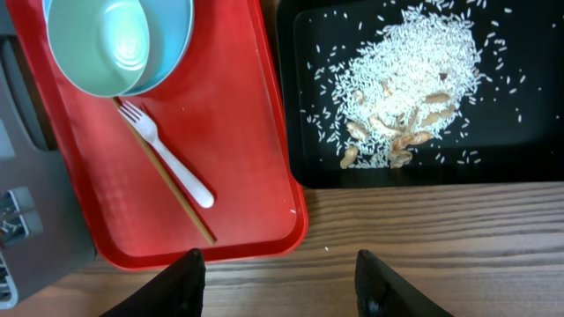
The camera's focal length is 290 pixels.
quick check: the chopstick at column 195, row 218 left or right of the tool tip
left

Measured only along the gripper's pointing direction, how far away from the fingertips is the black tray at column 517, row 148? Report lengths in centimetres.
~17.9cm

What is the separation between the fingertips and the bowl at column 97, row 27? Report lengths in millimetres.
~368mm

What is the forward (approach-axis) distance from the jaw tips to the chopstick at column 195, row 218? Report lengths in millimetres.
~221mm

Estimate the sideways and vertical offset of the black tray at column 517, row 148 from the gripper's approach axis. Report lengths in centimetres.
22.6cm to the right, then 3.2cm down

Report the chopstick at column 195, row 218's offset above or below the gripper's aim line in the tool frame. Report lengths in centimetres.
14.6cm down

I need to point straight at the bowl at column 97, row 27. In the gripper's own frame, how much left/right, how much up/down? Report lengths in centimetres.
21.4cm to the left, then 7.2cm up

